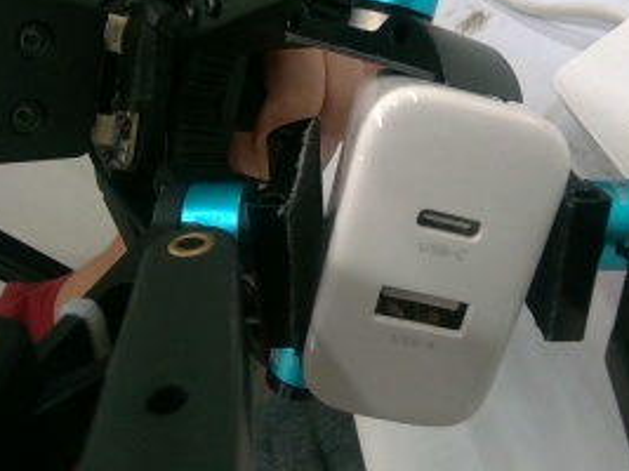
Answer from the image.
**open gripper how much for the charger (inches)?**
about 1.3 in

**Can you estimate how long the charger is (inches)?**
about 2.2 in

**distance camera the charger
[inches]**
about 3.1 in

